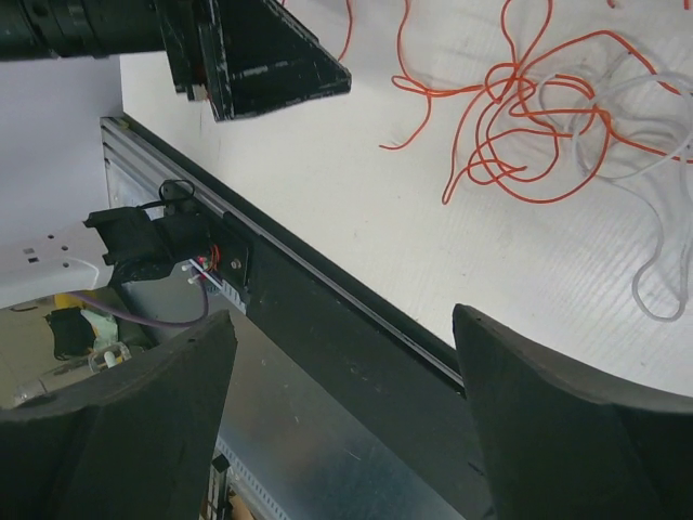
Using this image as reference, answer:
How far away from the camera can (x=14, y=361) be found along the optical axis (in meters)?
2.647

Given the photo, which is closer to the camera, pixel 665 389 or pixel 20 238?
pixel 665 389

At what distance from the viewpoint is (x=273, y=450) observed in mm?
654

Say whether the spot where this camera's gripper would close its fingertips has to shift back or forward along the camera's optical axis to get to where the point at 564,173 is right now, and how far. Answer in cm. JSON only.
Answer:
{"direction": "forward", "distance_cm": 12.1}

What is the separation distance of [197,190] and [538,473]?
54.9 cm

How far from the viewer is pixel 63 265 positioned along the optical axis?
1.365ft

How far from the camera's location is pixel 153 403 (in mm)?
86

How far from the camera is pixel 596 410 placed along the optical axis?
0.065 metres

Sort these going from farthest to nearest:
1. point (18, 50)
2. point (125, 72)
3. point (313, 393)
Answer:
point (125, 72) → point (313, 393) → point (18, 50)

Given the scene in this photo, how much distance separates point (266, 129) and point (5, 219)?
0.529 meters

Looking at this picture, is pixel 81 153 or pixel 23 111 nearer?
pixel 23 111

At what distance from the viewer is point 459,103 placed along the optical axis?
0.988 feet

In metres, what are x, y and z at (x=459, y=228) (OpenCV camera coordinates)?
(0.088, -0.030, 0.331)

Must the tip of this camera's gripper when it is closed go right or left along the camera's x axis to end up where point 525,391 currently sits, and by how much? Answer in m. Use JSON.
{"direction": "right", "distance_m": 0.040}

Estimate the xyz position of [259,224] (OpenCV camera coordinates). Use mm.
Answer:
(-106, -49, 506)

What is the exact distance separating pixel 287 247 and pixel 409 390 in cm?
20.6

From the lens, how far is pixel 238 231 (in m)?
0.524

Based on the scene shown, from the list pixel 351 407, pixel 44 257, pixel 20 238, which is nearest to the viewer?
pixel 44 257

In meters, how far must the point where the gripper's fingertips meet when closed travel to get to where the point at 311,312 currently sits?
0.338

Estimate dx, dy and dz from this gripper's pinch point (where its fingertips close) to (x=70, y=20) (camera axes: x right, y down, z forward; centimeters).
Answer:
(-13.1, -13.5, 5.0)

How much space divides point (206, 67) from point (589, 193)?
0.771 ft

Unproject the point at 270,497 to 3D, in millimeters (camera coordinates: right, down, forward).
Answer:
(-133, 397, 718)

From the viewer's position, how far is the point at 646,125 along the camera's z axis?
23.5 centimetres

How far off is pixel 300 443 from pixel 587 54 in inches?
21.64

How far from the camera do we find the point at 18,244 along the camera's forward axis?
1.333 feet

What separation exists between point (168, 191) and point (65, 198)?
275mm
